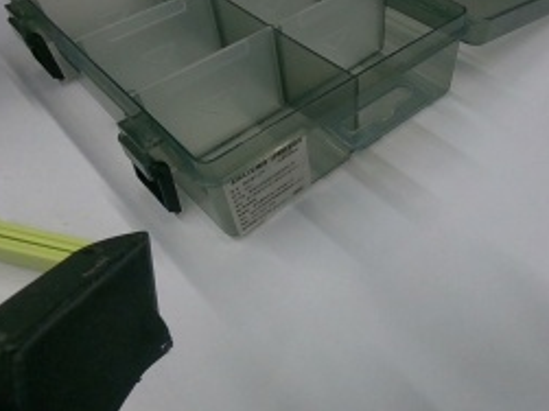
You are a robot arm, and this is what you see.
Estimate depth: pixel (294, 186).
18.3 cm.
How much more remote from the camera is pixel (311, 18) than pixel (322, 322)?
4.9 cm.
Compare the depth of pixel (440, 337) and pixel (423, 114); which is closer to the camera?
Pixel (440, 337).
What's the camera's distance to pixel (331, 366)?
14.5 cm.
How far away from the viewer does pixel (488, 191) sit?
17.8 cm.
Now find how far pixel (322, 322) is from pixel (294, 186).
5.4 cm.
